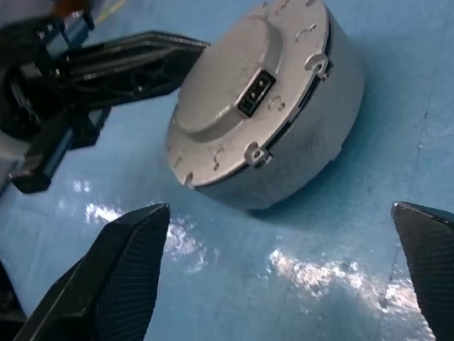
To grasp the round grey metal motor housing, what opening width is needed (centimetres)? Return JSON. -> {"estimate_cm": 9.0}
